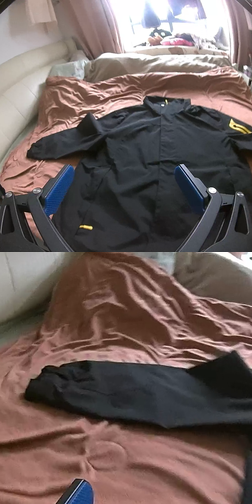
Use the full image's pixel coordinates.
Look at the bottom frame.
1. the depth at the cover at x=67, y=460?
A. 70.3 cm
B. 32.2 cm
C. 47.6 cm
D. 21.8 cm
B
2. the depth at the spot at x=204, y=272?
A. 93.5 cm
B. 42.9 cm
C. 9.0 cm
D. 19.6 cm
A
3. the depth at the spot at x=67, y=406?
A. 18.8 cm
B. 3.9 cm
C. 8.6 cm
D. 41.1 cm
D
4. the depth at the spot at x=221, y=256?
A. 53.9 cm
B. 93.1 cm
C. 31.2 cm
B
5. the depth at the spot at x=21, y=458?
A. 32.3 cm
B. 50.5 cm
A
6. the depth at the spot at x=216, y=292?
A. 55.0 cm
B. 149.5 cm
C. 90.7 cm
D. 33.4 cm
C
